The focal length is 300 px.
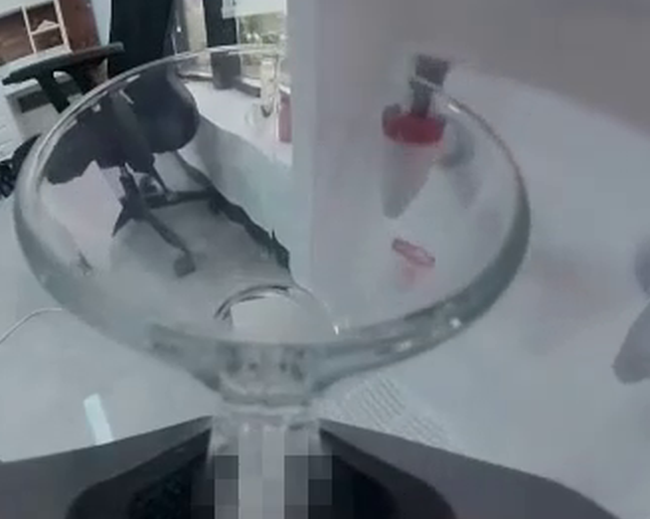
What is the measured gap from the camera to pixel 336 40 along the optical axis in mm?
127

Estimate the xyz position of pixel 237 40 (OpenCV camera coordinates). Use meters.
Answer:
(-0.377, -1.028, 1.181)

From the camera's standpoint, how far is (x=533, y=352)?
141 mm

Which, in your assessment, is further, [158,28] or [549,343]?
[158,28]

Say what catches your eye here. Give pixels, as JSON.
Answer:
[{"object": "red tap", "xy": [406, 152]}, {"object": "white water dispenser", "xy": [535, 4]}, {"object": "clear stemmed glass cup", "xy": [267, 211]}]

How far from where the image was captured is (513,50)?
0.088m

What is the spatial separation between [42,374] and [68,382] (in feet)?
0.349

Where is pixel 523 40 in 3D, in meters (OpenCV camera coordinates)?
(0.071, -0.074, 0.082)

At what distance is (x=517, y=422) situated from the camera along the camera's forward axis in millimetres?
159

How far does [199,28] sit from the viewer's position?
1.145 meters

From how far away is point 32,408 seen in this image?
1.728 ft

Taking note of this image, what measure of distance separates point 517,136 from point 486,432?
0.188m

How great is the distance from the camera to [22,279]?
32.66 inches

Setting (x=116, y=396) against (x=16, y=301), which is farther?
(x=16, y=301)

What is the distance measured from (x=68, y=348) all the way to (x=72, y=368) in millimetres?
76

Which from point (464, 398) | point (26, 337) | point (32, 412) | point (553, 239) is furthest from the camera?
point (26, 337)

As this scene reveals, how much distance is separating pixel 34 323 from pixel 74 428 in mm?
446

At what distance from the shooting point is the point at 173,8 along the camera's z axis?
1.922 ft
